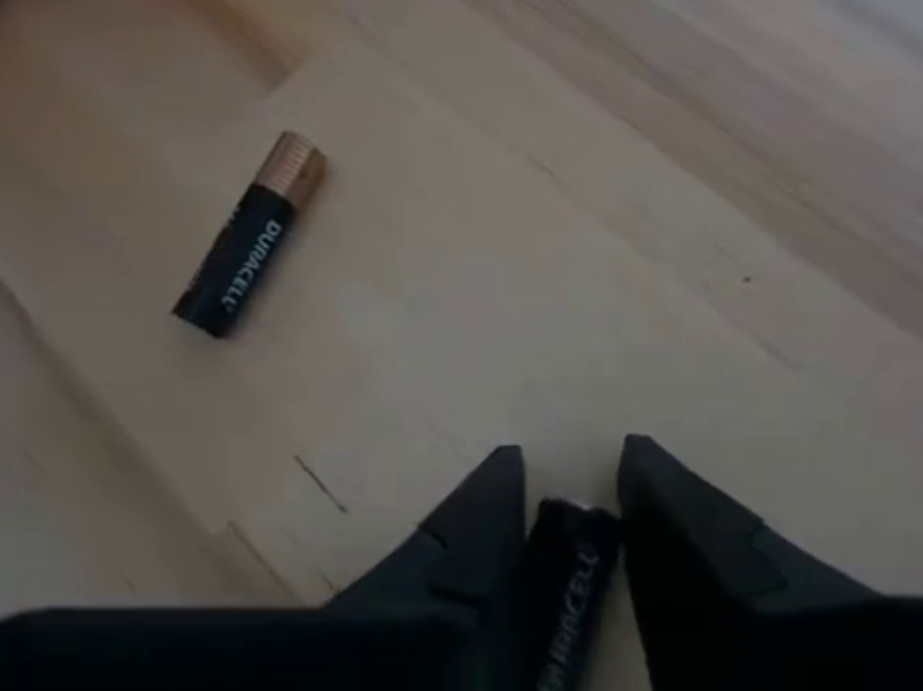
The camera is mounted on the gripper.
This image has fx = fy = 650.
Input: Can you estimate how long the dark-and-gold battery is? No need to be exact. Don't use digits.
Output: Four centimetres
